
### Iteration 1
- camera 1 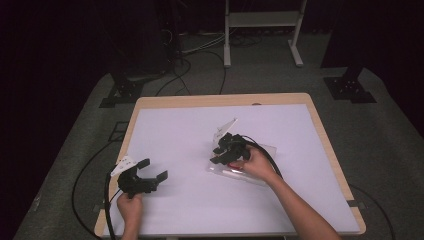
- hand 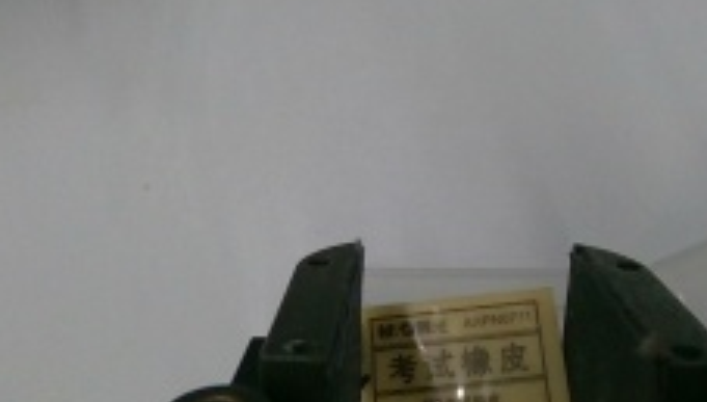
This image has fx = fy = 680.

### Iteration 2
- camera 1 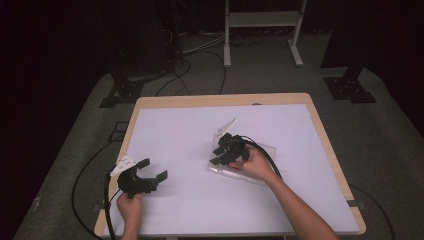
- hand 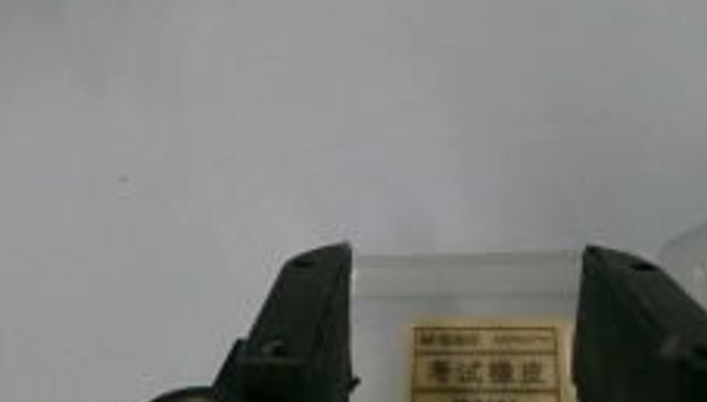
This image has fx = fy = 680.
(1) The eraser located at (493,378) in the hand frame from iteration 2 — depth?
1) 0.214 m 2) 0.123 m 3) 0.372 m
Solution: 2
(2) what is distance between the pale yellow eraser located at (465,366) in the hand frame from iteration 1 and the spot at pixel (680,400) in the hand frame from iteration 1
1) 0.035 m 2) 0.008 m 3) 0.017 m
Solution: 1
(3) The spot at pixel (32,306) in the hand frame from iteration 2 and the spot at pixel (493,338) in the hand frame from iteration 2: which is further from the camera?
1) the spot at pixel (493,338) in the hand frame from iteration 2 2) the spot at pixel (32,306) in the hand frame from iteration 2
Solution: 2
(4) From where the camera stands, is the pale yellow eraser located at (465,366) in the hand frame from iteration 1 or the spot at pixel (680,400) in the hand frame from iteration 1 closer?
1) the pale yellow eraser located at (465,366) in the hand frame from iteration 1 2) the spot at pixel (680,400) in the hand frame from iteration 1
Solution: 2
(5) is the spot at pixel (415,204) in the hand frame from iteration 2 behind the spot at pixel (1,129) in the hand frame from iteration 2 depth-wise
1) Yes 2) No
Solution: 2
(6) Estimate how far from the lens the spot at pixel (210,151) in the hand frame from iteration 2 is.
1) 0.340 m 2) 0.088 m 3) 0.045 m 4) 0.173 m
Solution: 4
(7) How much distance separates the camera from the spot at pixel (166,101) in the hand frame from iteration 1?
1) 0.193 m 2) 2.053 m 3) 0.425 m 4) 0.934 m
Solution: 1
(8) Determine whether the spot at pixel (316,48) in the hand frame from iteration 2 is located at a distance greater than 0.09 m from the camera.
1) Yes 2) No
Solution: 1
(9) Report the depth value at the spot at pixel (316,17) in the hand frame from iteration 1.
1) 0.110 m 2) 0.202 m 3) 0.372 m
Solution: 2
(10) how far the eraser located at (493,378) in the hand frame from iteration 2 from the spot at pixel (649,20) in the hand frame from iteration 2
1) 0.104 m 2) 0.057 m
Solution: 1
